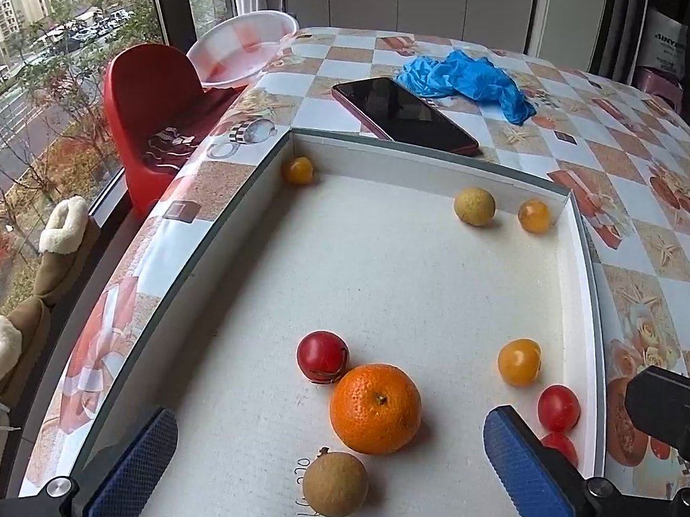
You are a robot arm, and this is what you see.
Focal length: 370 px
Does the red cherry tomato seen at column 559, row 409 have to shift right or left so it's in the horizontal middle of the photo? left
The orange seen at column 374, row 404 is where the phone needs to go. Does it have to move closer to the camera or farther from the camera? closer
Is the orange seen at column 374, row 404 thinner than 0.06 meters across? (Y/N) Y
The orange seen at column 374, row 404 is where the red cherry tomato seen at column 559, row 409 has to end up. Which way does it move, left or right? left
